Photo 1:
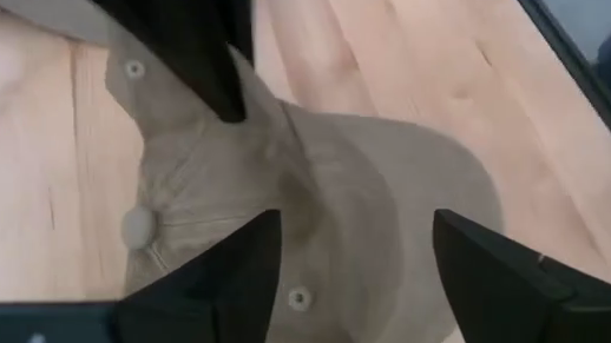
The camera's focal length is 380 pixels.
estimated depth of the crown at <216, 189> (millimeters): 157
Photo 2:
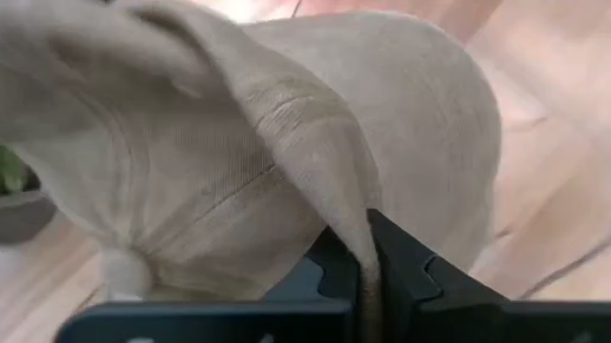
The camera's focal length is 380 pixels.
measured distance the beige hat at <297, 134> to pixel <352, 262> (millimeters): 36
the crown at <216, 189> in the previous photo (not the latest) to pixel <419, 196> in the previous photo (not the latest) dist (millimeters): 122
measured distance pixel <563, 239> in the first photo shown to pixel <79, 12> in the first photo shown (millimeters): 333
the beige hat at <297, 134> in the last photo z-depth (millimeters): 95
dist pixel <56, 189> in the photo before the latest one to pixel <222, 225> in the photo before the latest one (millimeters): 128
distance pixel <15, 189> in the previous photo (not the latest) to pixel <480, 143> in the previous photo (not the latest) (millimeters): 279
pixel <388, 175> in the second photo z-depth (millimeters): 137
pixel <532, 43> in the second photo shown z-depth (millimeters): 282
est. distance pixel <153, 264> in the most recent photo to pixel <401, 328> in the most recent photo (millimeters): 95
